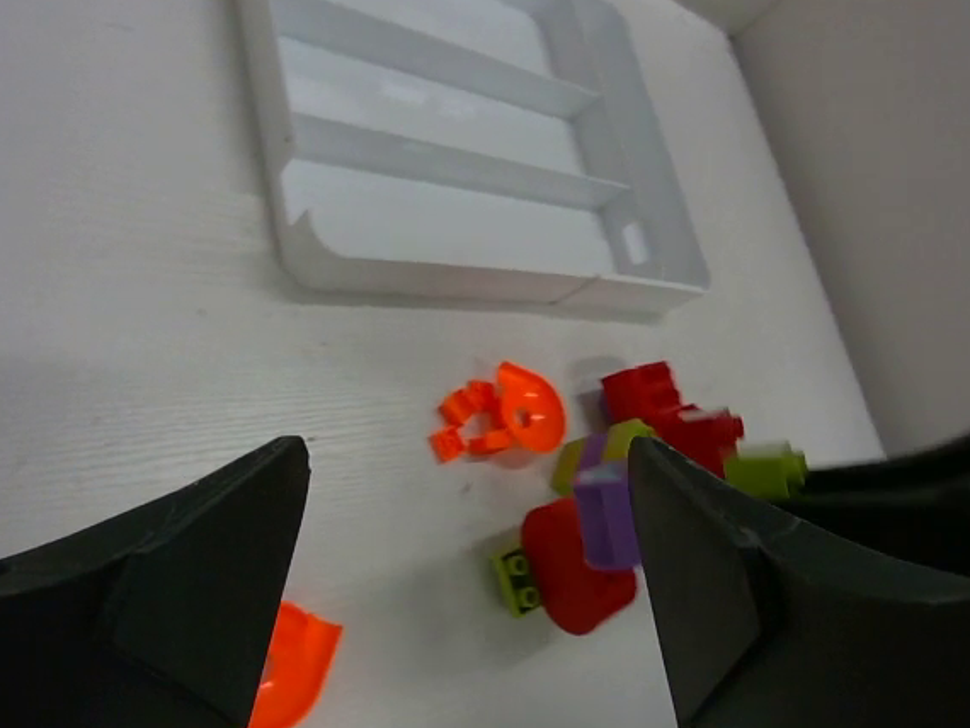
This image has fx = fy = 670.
fingertips—the white tray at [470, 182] distance? Tell me briefly.
The white tray is 30 cm away.
